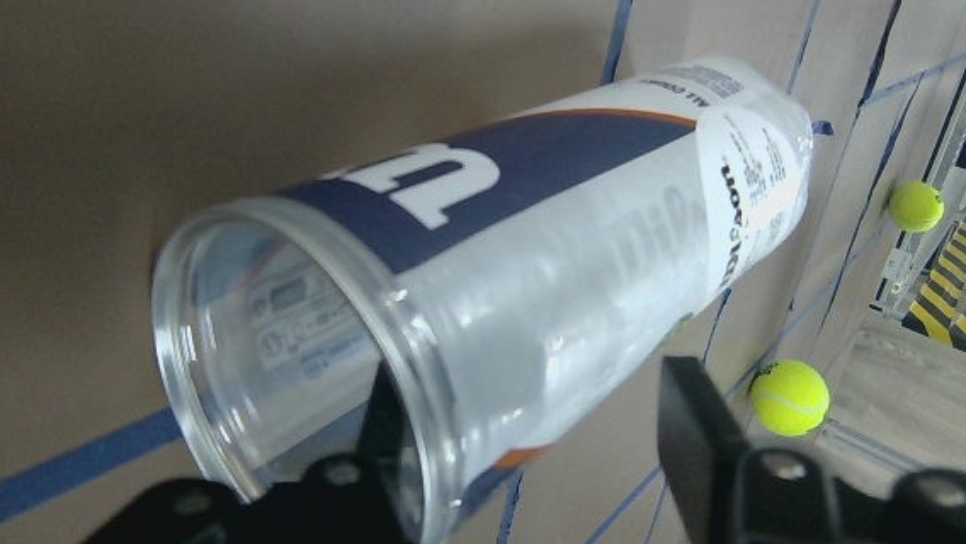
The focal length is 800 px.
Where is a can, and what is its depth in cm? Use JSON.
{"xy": [426, 310], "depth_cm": 12.9}
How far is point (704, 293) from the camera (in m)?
0.210
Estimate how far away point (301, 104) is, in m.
0.175
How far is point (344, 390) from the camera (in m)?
0.179
